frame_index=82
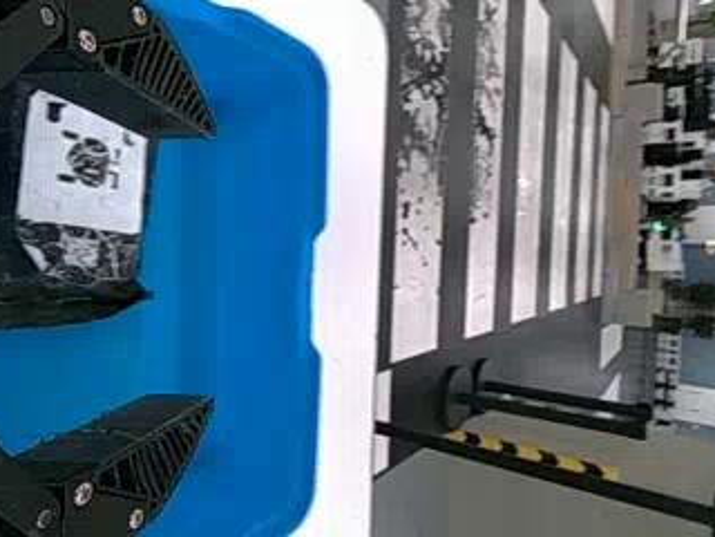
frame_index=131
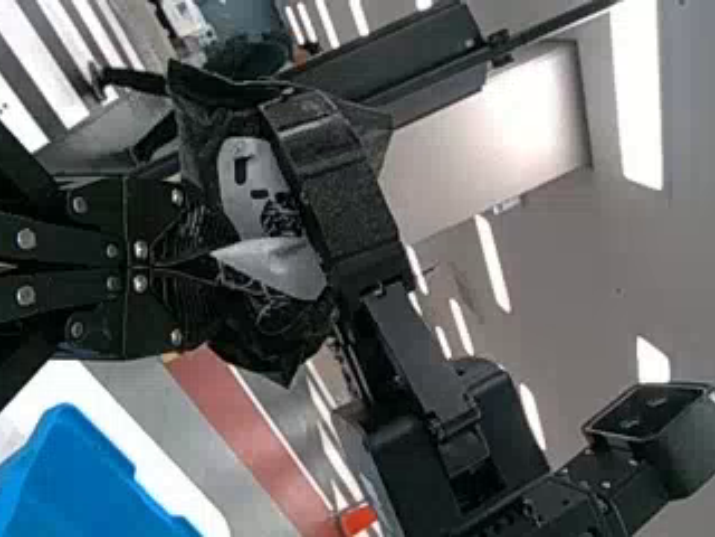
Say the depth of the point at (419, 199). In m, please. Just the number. 2.62
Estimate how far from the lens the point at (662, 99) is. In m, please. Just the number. 2.04
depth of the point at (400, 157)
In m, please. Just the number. 2.50
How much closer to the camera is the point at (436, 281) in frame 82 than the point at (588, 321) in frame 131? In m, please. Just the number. 1.40
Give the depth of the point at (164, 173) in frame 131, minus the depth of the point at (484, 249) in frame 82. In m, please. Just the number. -0.37
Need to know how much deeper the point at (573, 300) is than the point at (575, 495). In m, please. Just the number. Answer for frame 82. 2.57
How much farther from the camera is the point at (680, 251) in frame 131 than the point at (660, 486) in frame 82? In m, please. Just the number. 0.44
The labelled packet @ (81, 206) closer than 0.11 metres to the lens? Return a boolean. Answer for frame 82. false
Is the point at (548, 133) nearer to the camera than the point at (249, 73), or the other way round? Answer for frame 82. point at (249, 73)
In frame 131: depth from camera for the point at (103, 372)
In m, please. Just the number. 2.12
